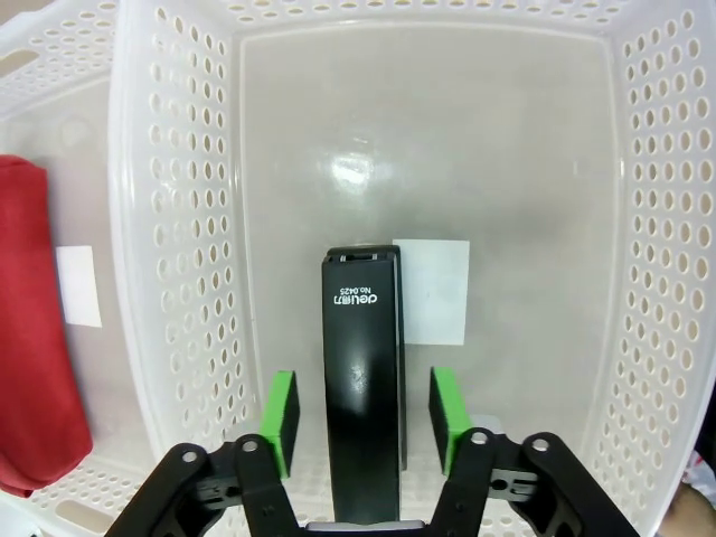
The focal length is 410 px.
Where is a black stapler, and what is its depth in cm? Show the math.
Location: (360, 382)
Endpoints: (324, 386), (403, 383)
Span in pixels = √((403 - 324)² + (386 - 383)²) = 79 px
Physical span ≈ 3.0 cm
Distance = focal length × physical span / span in pixels = 410 × 3.0 / 79 = 15.6 cm
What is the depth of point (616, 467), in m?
0.158
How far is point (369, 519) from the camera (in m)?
0.150
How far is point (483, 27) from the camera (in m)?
0.158
